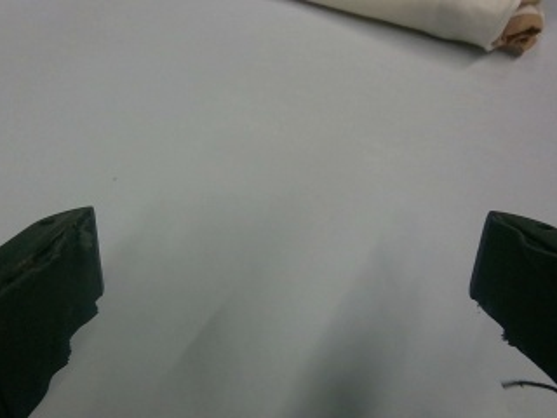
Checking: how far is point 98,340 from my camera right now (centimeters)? Depth: 12.2 centimeters.
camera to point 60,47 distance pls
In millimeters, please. The depth is 207 millimeters.
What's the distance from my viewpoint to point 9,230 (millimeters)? The depth is 142 millimeters.
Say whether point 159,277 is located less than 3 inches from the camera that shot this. no
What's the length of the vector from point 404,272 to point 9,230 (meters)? 0.154 meters
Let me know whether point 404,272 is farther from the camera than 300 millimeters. no
